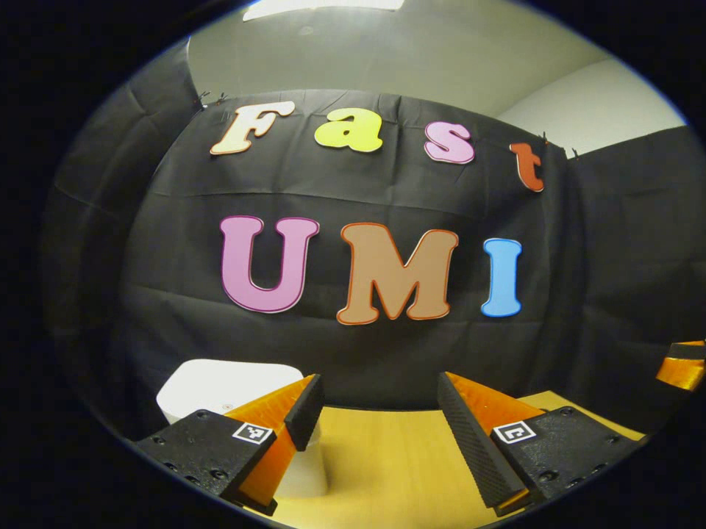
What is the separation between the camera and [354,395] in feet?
1.960

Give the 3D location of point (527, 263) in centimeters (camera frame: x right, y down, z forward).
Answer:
(55.4, -0.6, 59.1)

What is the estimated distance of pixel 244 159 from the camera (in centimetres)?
64.4

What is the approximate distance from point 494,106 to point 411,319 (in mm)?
2096

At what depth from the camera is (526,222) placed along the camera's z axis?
1.998 ft

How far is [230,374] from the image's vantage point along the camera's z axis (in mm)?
302

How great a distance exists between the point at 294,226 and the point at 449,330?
555 mm

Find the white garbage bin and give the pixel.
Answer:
(226, 386)

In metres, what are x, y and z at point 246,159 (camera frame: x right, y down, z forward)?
(-0.366, -0.389, 0.643)

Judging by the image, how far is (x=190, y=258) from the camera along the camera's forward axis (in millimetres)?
607

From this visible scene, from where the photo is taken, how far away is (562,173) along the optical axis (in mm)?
565

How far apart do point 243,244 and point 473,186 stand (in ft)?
2.364

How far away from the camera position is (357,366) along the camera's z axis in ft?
1.977

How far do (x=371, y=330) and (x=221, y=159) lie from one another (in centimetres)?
81.1

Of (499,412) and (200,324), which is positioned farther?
(200,324)

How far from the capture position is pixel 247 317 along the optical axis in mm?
605

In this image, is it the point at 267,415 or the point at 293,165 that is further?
the point at 293,165

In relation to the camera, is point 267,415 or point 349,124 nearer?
point 267,415
